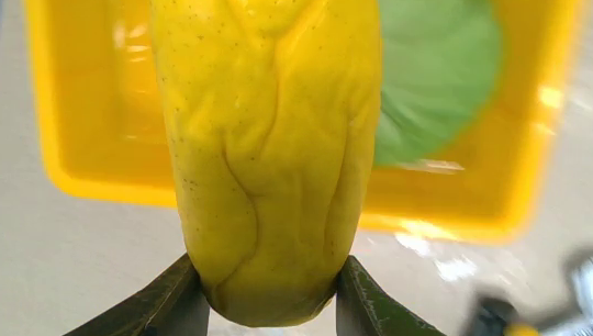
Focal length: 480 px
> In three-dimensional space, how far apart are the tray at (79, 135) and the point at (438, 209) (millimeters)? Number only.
192
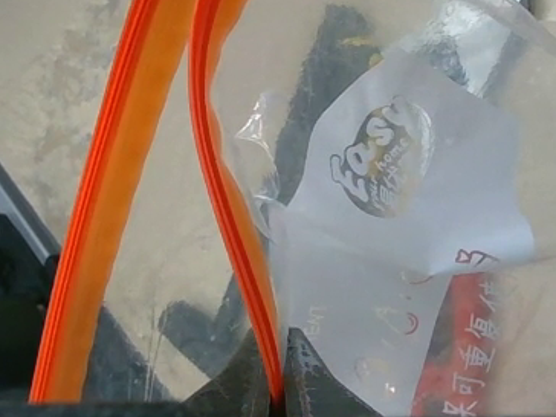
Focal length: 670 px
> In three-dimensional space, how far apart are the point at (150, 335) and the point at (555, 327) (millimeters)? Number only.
241
